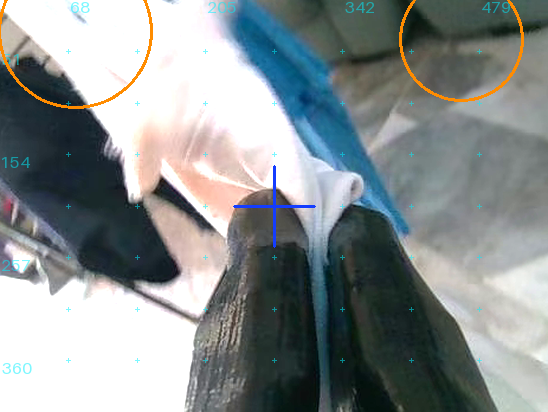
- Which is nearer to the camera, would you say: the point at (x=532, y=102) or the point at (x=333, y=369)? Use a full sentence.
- Of the point at (x=333, y=369) and the point at (x=532, y=102), the one nearer the lens is the point at (x=333, y=369).
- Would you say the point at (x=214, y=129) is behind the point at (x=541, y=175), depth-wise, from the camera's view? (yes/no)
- no
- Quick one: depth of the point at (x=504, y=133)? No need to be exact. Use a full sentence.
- The camera sees the point at (x=504, y=133) at a depth of 94 centimeters.
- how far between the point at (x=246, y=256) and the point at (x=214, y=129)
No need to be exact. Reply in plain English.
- Straight-line distance, the point at (x=246, y=256) to the point at (x=214, y=129): 4 centimeters.
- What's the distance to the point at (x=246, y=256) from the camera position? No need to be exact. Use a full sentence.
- Along the camera's viewing axis, the point at (x=246, y=256) is 7 centimeters out.
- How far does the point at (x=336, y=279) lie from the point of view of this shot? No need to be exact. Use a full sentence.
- The range from the camera to the point at (x=336, y=279) is 7 centimeters.
